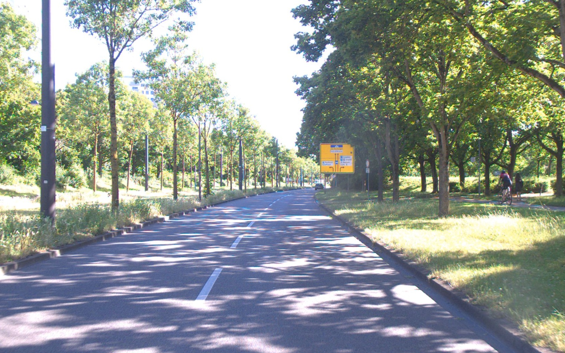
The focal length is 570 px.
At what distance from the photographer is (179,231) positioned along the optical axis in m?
17.0

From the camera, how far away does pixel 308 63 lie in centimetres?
2176

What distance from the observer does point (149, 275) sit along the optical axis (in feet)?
29.8

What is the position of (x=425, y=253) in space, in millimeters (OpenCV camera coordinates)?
(2658, 1364, 10569)

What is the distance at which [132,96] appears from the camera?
52047 mm

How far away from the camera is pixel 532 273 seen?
322 inches

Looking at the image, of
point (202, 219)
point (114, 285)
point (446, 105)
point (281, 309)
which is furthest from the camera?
point (202, 219)

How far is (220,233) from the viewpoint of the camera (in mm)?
16556

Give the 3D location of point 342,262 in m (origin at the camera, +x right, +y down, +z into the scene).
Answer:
(1.14, 1.56, 10.76)

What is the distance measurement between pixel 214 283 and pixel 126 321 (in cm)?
239

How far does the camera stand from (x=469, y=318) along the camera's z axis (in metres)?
6.49

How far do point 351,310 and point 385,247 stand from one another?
5.55m

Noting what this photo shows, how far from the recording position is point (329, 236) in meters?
15.9

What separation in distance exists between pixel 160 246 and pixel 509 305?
8.61 m

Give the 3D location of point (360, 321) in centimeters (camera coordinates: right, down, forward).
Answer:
(88, 155, 635)

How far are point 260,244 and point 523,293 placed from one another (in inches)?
306

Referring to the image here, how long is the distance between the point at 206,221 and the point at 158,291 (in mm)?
13338

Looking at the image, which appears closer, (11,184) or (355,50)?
(355,50)

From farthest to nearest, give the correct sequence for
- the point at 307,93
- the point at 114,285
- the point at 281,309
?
the point at 307,93
the point at 114,285
the point at 281,309

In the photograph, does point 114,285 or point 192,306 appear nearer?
point 192,306

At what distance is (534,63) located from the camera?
13858 mm

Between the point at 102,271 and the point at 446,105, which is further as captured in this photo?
the point at 446,105

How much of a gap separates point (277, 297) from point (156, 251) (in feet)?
17.2
